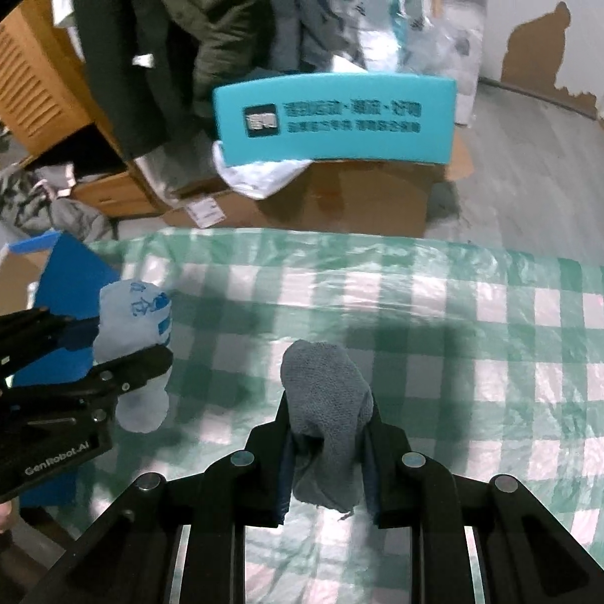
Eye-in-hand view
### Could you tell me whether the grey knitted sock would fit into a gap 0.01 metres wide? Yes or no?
no

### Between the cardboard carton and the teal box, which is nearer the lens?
the teal box

